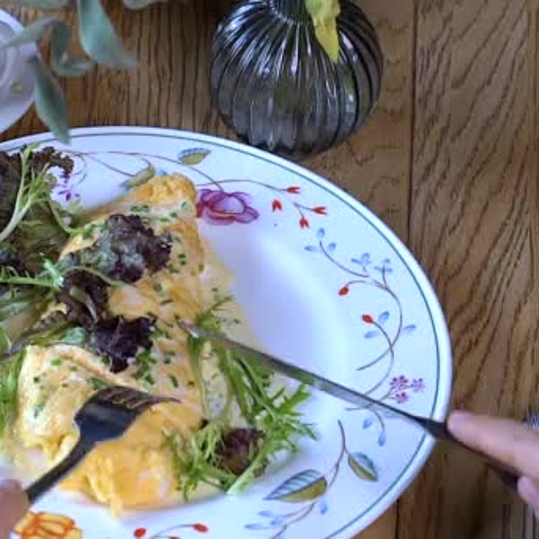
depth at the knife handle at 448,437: 0.77m
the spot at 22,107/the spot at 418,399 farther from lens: The spot at 22,107
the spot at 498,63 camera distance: 1.01m
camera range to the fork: 0.79m
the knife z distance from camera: 0.80m
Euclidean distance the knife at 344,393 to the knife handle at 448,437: 0.06m
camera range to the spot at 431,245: 0.93m
